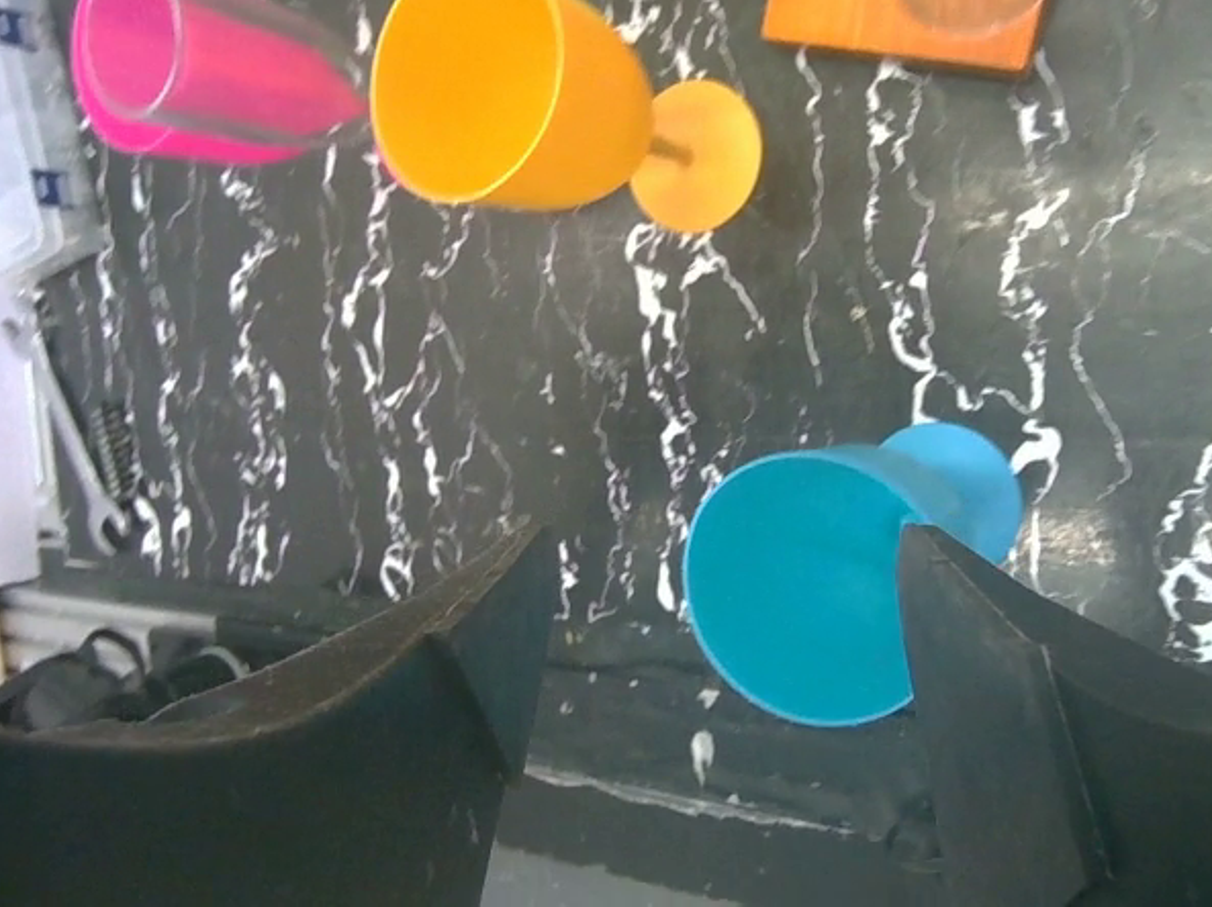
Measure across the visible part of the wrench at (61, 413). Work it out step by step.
Real size: about 20.3 cm
Endpoints: (22, 319), (117, 545)
Apparent size = sqrt((117 - 22)^2 + (545 - 319)^2) = 245 px
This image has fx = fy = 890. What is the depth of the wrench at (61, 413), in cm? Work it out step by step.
Distance from the camera = focal length * real size / apparent size = 890 * 20.3 / 245 = 73.7 cm
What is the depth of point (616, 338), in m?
0.475
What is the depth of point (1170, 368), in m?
0.363
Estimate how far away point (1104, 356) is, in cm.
37.3
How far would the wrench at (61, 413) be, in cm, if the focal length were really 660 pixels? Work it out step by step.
Distance from the camera = focal length * real size / apparent size = 660 * 20.3 / 245 = 54.7 cm
